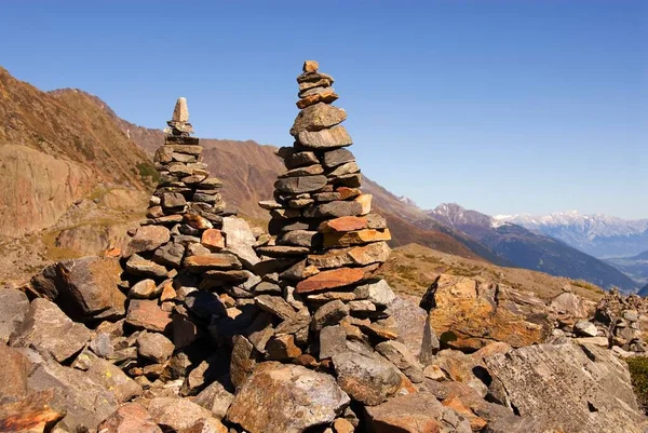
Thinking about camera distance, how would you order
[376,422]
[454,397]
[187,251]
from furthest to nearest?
[187,251]
[454,397]
[376,422]

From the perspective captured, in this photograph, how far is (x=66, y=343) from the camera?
12844 millimetres

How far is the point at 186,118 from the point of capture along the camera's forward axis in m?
20.9

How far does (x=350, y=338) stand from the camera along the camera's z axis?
1193cm

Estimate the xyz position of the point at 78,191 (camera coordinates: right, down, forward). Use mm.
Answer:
(-41964, -4243, 79312)

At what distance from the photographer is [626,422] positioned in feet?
40.3

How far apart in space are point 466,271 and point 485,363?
46.4 metres

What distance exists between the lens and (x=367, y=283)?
1291 cm

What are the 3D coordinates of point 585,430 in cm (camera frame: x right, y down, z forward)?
(653, 533, 1158)

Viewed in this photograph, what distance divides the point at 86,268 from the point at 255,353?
783 centimetres

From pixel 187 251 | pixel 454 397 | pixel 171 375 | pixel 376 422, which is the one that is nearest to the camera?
pixel 376 422

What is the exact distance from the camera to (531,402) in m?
12.3

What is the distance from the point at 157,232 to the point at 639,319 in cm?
2799

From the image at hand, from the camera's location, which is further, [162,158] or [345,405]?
[162,158]

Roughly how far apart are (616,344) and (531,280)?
133 feet

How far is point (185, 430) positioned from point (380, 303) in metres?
5.80

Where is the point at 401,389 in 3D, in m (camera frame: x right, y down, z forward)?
(1.85, 4.14, 11.13)

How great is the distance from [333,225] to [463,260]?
6080 cm

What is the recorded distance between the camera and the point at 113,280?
1756 centimetres

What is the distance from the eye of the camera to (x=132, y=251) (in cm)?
1852

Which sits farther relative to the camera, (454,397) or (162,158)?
(162,158)

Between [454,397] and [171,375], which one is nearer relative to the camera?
[454,397]

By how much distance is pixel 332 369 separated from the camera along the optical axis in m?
11.0
